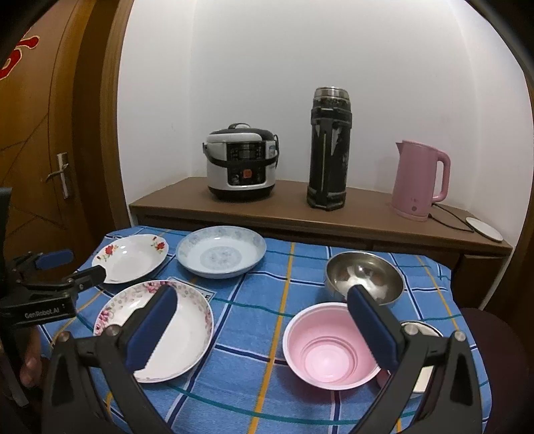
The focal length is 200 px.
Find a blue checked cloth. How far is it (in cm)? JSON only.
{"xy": [216, 397], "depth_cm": 15.9}
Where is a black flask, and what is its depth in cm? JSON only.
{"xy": [330, 110], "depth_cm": 41.7}
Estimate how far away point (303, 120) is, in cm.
71.3
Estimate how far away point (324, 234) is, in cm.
47.2
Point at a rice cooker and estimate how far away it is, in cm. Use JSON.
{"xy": [242, 154], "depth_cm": 51.2}
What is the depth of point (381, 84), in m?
0.556
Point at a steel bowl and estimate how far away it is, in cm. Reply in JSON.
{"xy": [347, 268], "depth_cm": 30.9}
